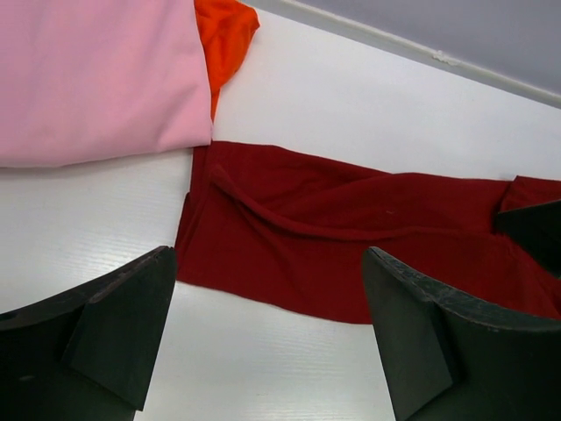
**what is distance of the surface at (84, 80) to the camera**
30.2 cm.

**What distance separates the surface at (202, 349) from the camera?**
32.9 cm.

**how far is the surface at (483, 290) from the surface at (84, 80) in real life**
50.2 cm.

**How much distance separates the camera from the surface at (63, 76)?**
29.8 cm.

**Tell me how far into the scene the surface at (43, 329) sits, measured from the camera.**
6.7 cm.

